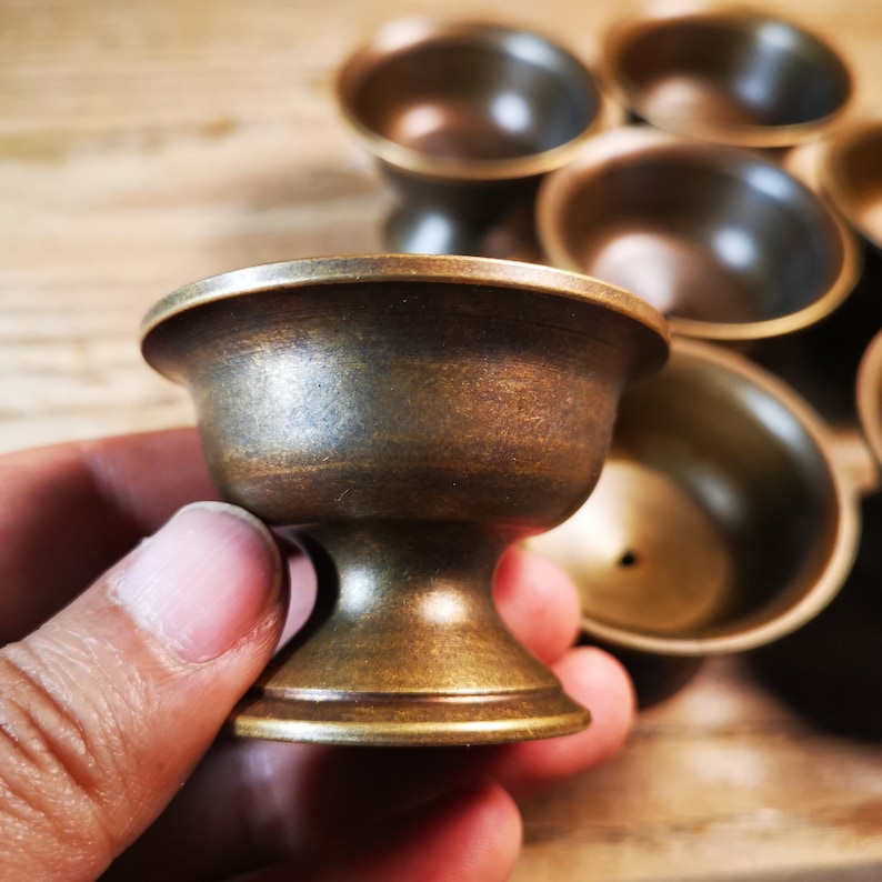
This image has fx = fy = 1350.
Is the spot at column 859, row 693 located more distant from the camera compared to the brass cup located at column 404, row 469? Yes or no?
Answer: yes
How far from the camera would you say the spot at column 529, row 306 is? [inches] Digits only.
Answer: 4.6
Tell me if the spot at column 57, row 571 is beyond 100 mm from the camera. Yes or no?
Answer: yes
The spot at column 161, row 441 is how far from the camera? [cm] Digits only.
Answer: 17.9
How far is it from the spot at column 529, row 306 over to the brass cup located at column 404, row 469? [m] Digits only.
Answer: 0.018
